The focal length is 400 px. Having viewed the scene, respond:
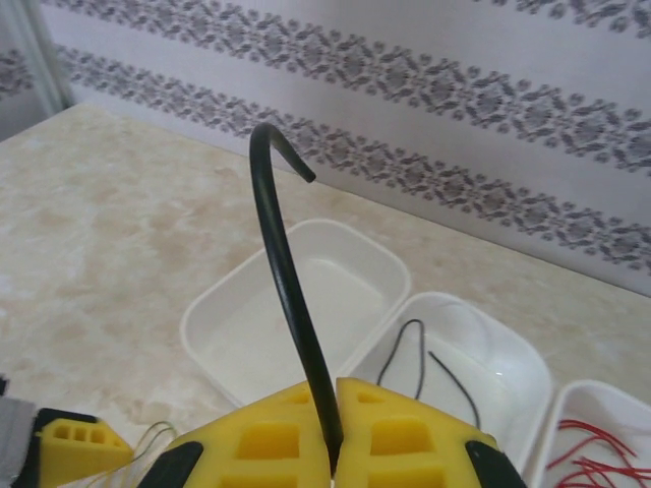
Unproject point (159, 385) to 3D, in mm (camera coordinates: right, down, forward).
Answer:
(-172, 142, 410)

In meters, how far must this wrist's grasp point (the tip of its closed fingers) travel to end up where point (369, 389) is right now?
0.015

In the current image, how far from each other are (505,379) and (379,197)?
1.063 ft

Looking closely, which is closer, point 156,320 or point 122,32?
point 156,320

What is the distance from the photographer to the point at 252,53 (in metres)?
0.571

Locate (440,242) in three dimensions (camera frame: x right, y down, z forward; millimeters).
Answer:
(173, -9, 600)

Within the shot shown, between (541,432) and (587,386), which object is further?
(587,386)

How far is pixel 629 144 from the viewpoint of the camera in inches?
18.07

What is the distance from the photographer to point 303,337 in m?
0.061

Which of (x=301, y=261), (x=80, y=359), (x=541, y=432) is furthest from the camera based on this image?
(x=301, y=261)

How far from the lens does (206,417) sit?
39.3cm

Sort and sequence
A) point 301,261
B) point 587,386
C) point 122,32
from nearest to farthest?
point 587,386 → point 301,261 → point 122,32

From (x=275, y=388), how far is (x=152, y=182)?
39.6 centimetres

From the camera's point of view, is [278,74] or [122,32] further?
[122,32]

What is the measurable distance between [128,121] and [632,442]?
873 mm

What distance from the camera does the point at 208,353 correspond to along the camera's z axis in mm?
434

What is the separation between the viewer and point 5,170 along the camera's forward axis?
61.4 centimetres

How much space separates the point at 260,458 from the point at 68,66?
2.906 feet

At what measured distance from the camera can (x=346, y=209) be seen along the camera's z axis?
2.065 feet

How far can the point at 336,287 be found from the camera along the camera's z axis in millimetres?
516

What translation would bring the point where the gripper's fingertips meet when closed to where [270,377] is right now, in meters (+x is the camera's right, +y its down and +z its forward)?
(-0.060, 0.102, 0.331)

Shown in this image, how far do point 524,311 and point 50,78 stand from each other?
0.894 metres

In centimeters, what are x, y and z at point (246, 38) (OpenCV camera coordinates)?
(-11.1, -29.6, 56.0)

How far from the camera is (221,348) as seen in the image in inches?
17.40

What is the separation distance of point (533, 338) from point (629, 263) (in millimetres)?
191

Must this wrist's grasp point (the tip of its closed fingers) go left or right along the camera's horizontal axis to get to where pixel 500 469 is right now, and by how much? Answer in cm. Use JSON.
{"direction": "right", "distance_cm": 2.4}

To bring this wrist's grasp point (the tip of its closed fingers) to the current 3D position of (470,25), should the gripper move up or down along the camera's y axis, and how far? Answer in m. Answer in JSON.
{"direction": "up", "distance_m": 0.287}
